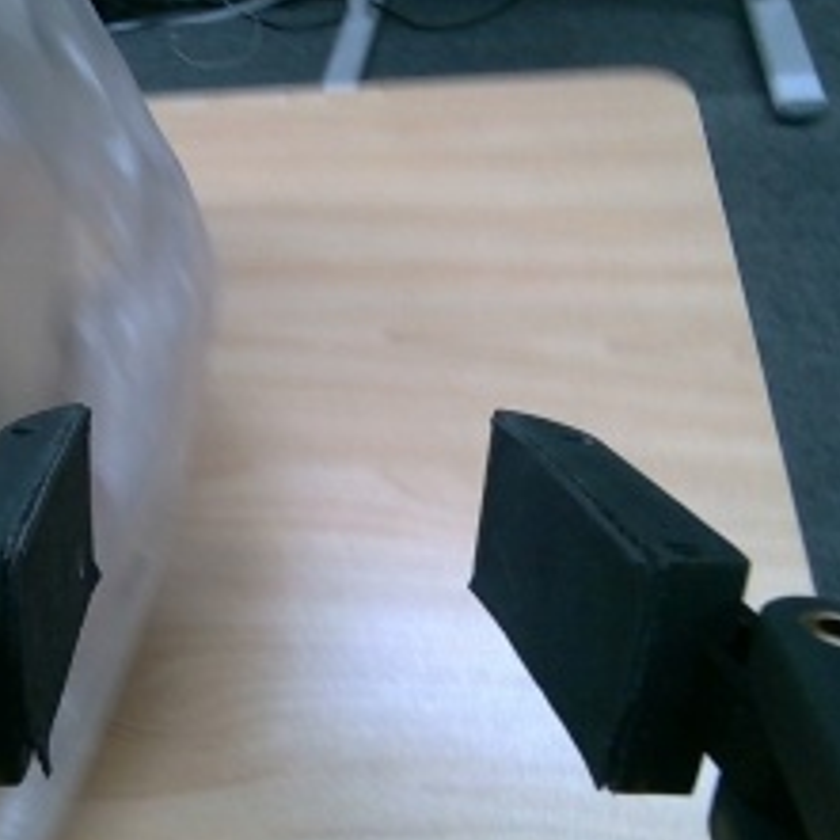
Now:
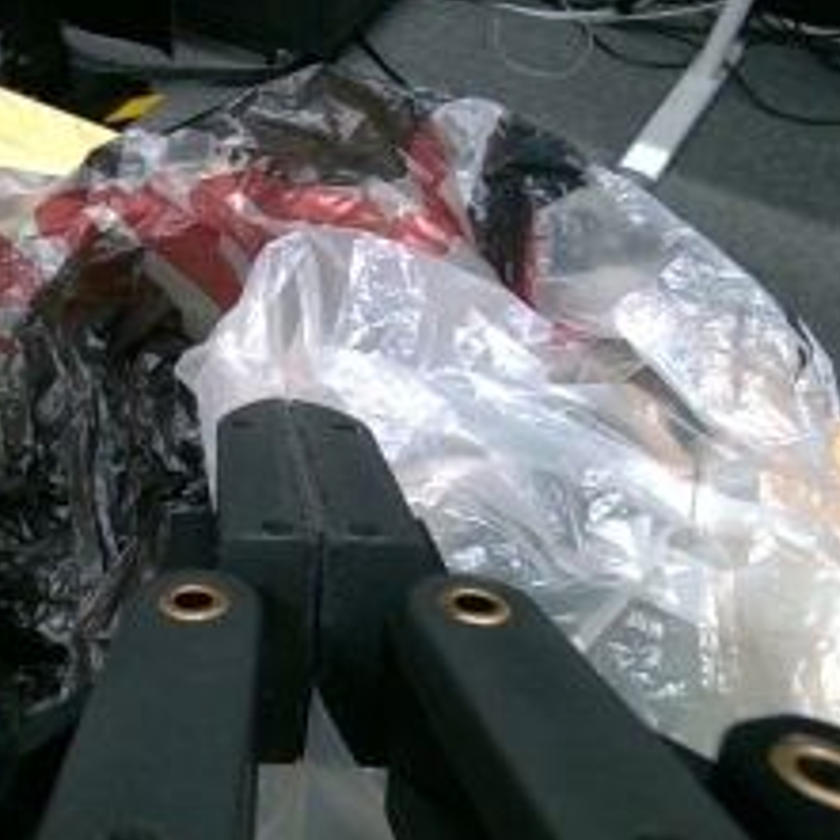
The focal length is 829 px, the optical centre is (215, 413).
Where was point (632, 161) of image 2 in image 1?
[329, 99]
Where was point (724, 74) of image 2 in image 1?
[376, 12]
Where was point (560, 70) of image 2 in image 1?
[241, 55]
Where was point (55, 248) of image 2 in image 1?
out of view
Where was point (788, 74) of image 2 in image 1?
out of view
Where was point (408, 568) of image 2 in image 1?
on the gripper
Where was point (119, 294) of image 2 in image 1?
out of view
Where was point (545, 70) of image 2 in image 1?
[228, 59]
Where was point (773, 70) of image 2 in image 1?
out of view
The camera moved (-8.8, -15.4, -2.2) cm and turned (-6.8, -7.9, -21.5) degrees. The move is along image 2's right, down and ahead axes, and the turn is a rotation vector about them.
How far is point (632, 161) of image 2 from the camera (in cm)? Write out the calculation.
Same point in image 1: (329, 99)
Lens distortion: small
Corrected for the turn = (329, 99) rotated by (6.8, 7.9, 21.5) degrees = (593, 61)
Shift in y = 61 - 161 = -100 px
Pixels from centre = 61 - 413 = -352 px
Depth = (focal length * move down - pixels from centre * move ahead) / shift = (829 * (-15.4) - (-352) * (-2.2)) / (-100) = (-12766.6 - 774.4) / (-100) = -13541 / (-100) = 135.4 cm
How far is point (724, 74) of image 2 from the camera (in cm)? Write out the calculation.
Same point in image 1: (376, 12)
Lens distortion: small
Corrected for the turn = (376, 12) rotated by (6.8, 7.9, 21.5) degrees = (685, -18)
Shift in y = -18 - 74 = -92 px
Pixels from centre = -18 - 413 = -431 px
Depth = (focal length * move down - pixels from centre * move ahead) / shift = (829 * (-15.4) - (-431) * (-2.2)) / (-92) = (-12766.6 - 948.2) / (-92) = -13714.8 / (-92) = 149.1 cm
